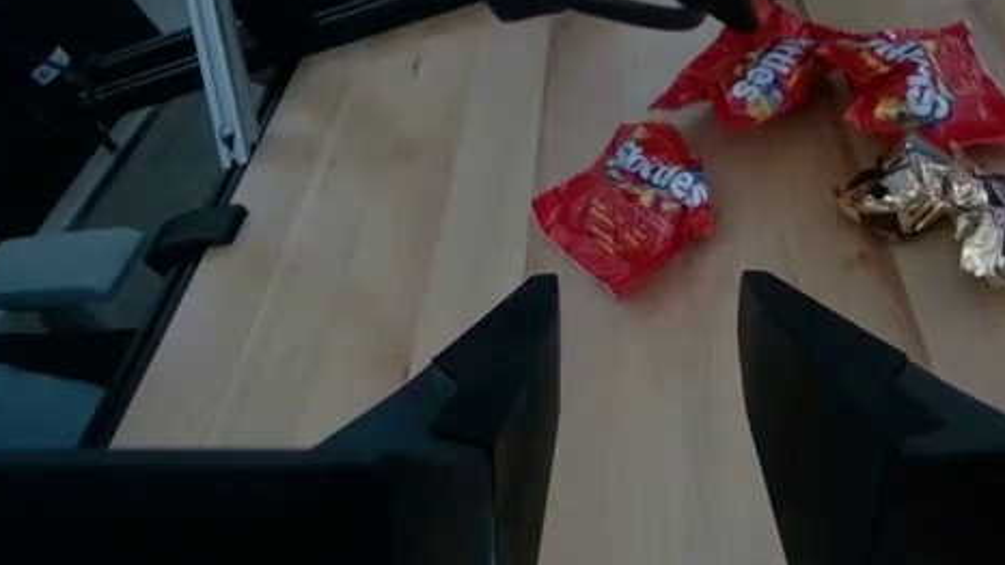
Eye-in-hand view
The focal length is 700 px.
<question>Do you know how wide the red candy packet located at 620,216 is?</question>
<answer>about 65 mm</answer>
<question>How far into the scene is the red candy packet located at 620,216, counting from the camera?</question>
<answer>about 278 mm</answer>
